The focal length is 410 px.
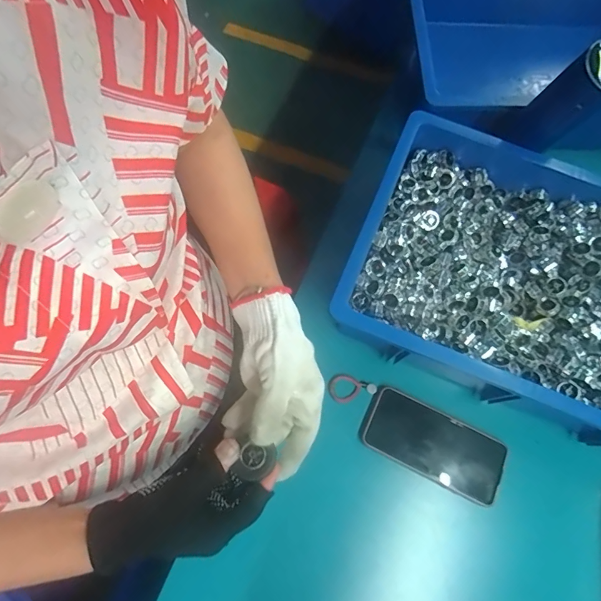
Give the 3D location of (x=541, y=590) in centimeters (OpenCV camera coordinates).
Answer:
(28.4, 34.0, 48.8)

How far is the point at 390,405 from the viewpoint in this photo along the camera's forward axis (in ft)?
1.707

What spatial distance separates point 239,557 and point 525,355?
43.4 centimetres

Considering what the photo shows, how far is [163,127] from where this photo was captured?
9.34 inches

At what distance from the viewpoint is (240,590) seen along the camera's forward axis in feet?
1.633

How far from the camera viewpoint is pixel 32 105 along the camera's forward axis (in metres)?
0.175

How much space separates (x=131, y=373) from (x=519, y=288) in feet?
1.576

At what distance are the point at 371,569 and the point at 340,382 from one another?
0.733 feet

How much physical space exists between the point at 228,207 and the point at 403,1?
162.0 cm

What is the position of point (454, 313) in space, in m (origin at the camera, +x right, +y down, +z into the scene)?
(0.181, 0.015, 0.485)

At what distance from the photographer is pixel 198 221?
0.384 meters

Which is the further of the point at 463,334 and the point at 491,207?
the point at 491,207

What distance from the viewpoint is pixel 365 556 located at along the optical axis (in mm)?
504

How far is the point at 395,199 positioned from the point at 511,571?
48.6 cm

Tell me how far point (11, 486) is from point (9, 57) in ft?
0.863

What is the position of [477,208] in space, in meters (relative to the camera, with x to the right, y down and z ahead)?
(0.257, -0.134, 0.597)

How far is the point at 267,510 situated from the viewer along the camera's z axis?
539 millimetres

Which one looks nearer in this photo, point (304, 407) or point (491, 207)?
point (304, 407)

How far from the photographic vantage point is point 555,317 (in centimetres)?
52.9

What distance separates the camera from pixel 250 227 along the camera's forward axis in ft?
1.261

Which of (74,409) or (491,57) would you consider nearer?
(74,409)

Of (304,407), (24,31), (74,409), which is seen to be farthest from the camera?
(304,407)

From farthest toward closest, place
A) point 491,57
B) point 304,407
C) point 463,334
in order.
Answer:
point 491,57 → point 463,334 → point 304,407
